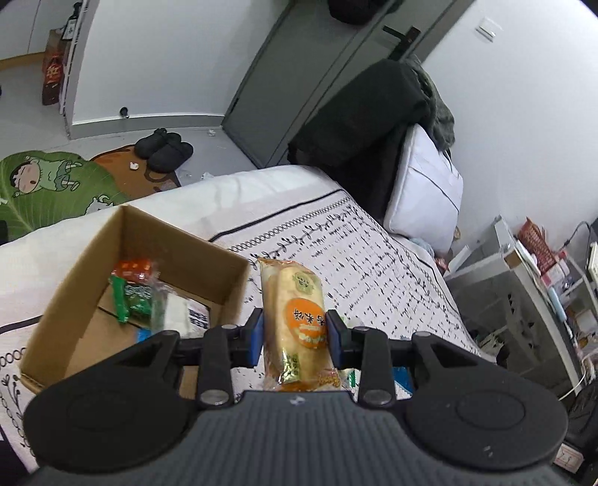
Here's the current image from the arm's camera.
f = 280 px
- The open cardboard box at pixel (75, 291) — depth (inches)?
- 7.1 inches.
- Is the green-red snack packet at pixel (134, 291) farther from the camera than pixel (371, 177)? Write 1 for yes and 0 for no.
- 0
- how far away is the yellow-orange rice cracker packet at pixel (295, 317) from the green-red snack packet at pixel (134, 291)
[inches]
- 7.7 inches.
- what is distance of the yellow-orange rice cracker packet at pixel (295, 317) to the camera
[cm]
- 13.6 centimetres.
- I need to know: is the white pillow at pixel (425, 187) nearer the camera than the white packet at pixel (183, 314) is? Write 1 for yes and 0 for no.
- 0
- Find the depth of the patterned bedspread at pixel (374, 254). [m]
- 0.559 metres.
